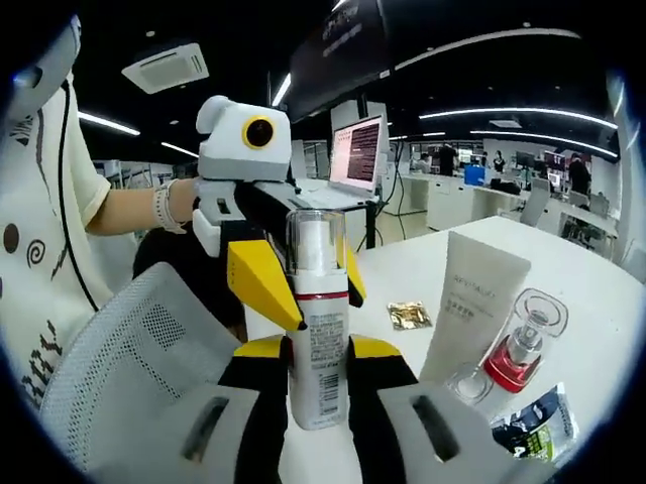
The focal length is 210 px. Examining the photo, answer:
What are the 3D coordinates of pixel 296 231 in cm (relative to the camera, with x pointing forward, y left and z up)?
(9.7, 1.1, 0.5)

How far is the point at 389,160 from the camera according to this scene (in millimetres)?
3525

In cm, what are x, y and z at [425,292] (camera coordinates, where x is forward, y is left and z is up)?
(35.9, -19.8, -9.5)

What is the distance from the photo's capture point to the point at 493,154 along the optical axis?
359.7 cm

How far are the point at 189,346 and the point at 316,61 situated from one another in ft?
2.742

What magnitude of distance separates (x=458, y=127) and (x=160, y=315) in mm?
6061

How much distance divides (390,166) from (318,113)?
3.074 metres

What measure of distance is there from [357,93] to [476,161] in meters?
5.586

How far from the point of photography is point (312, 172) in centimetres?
524.5

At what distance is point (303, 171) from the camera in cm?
529.0

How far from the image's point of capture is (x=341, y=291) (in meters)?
0.095

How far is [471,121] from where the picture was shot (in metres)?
3.665

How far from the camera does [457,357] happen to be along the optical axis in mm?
110

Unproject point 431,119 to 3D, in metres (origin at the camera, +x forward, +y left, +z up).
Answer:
(4.239, -2.843, 3.137)

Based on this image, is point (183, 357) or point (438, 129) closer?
point (183, 357)

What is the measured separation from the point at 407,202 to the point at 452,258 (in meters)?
3.709

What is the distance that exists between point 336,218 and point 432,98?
516.8 cm

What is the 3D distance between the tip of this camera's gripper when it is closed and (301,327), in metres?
0.050

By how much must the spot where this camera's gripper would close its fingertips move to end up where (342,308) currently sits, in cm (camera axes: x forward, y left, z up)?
(-3.3, 0.1, 2.5)

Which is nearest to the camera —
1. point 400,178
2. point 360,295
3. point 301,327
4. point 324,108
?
point 301,327

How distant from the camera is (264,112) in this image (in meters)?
0.141

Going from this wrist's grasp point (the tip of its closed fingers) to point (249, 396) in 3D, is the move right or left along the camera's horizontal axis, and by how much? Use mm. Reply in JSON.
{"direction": "left", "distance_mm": 33}

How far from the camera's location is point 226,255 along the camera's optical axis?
0.103 metres

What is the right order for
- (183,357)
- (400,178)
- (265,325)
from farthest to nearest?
(400,178) → (265,325) → (183,357)

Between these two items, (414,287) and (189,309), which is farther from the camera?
(414,287)

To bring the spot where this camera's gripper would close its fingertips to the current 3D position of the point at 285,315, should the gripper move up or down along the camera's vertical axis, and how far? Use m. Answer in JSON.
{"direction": "up", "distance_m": 0.025}

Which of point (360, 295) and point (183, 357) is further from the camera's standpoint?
point (183, 357)
